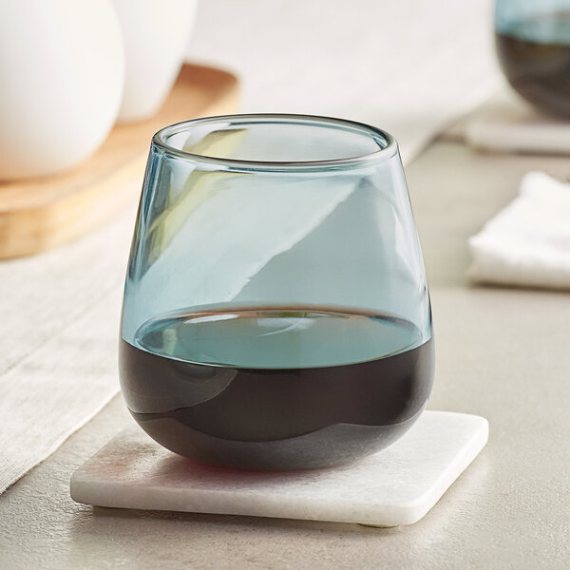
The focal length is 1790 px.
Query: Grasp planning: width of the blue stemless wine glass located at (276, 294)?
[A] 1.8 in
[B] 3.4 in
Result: B
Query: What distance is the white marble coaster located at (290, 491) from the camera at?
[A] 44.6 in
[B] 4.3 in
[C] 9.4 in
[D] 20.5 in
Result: D
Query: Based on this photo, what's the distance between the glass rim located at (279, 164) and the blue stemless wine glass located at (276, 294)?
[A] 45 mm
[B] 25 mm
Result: A
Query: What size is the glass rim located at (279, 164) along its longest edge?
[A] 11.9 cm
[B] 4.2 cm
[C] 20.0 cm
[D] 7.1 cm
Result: D
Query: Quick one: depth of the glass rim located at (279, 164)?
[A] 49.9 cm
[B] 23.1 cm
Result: A
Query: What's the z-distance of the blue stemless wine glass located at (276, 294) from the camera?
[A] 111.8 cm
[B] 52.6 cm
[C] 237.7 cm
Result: B
